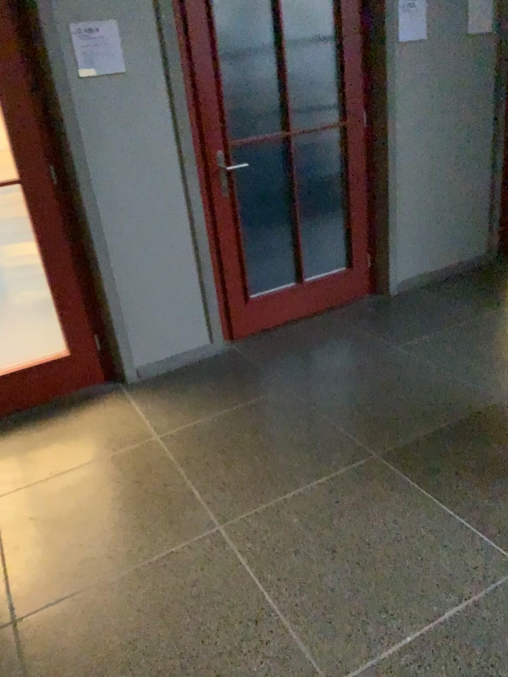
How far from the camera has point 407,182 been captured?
361 cm

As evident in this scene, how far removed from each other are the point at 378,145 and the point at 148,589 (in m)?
2.76

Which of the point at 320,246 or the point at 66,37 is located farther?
the point at 320,246

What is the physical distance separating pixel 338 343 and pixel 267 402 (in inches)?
26.8

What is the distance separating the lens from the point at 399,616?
156 centimetres

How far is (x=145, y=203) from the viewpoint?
2.83 meters

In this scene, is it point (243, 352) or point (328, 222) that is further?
point (328, 222)

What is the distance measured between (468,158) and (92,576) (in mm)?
3400

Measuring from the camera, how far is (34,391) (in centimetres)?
290

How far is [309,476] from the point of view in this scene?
216 cm

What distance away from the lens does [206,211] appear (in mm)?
3064

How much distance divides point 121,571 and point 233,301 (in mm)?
1807

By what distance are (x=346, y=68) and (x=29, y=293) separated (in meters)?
2.12

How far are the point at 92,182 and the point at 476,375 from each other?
2.03 metres

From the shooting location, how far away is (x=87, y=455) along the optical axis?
2.46 meters

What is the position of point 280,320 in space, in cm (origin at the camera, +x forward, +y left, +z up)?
(351, -17, 7)

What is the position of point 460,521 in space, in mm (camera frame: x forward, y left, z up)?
(1854, -681, -623)

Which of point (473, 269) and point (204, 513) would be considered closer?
point (204, 513)

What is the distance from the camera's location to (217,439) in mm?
2469

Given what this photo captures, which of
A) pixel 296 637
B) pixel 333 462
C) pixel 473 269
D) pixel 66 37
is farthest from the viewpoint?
pixel 473 269

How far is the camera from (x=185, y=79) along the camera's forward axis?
2.76 metres

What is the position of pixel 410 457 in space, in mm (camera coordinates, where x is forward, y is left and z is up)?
(2188, -609, -489)

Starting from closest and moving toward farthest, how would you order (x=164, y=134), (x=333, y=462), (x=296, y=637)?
(x=296, y=637) → (x=333, y=462) → (x=164, y=134)
